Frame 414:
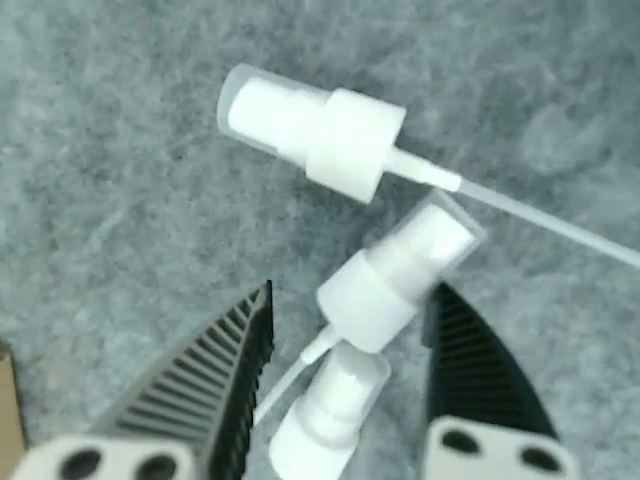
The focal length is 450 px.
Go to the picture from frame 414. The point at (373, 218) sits 5 inches from the camera.
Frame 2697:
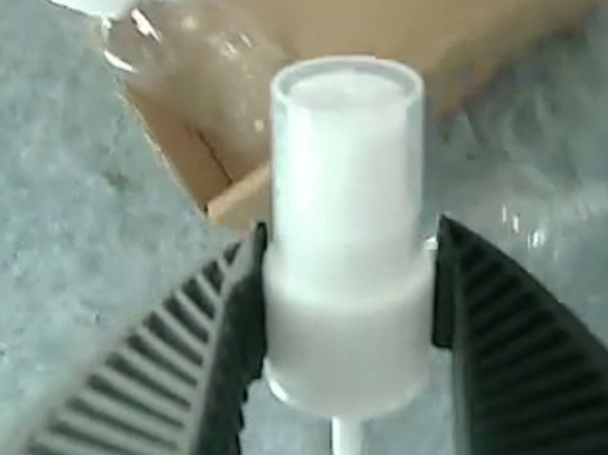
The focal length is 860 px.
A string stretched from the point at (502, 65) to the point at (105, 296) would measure 7 inches.
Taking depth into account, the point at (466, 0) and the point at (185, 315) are 9 inches apart.
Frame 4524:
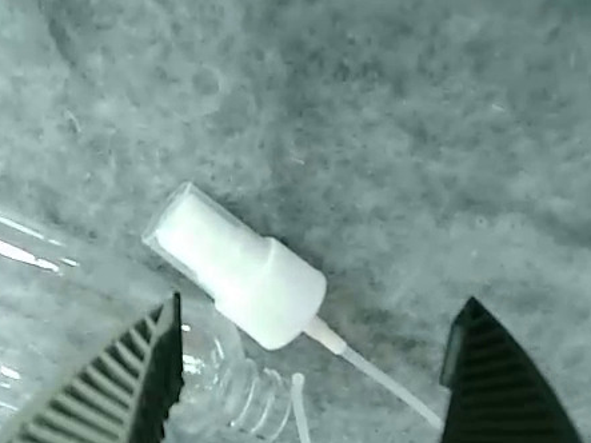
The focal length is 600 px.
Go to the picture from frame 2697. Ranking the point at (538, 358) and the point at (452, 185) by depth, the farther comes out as the point at (452, 185).
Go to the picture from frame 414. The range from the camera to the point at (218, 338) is 4 inches.
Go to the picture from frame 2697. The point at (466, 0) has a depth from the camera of 12 inches.
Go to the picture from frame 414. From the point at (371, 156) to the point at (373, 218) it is 1 inch.
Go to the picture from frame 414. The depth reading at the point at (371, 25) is 4 inches.
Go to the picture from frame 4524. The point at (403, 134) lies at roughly 6 inches from the camera.
